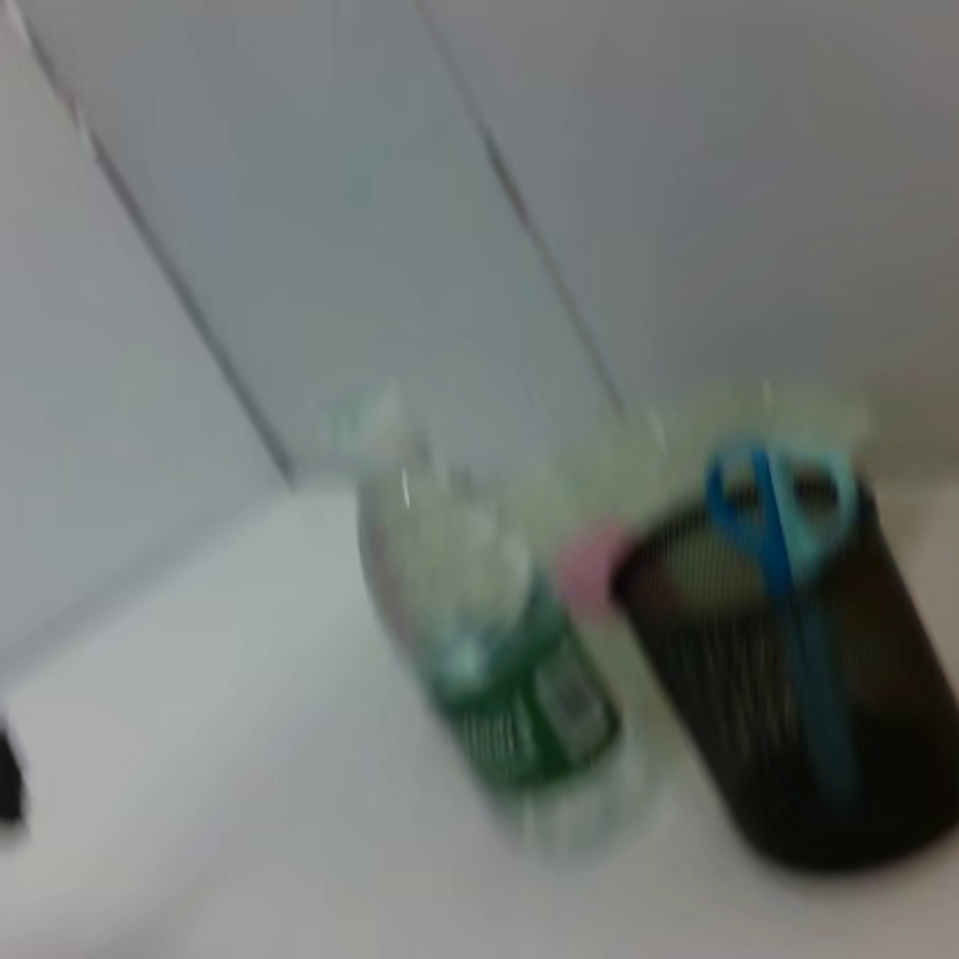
Sweeping the gripper from the image's left edge toward its right edge, which object does it meet first, the bottle seen at [471, 609] or the scissors seen at [788, 541]?
Answer: the bottle
In image terms, which way, right or left, should the gripper shift to go from the bottle seen at [471, 609] over to the scissors seen at [788, 541]?
Answer: right
